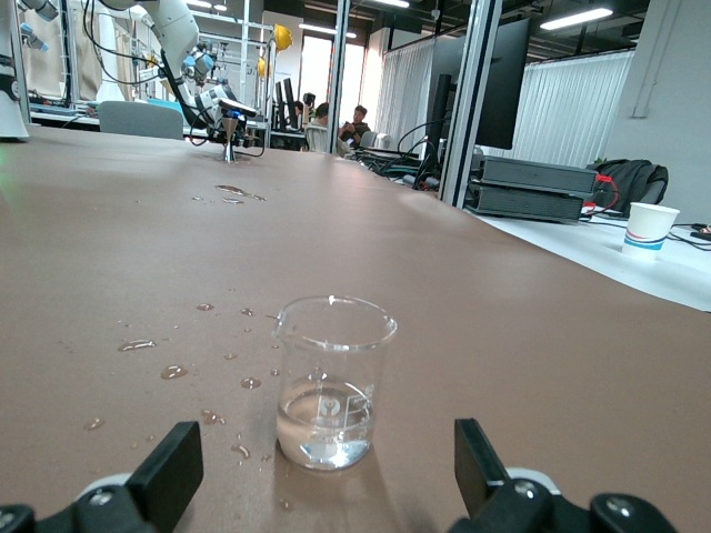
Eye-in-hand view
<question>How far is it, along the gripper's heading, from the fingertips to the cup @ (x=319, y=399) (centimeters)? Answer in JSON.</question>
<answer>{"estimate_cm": 1.3}</answer>
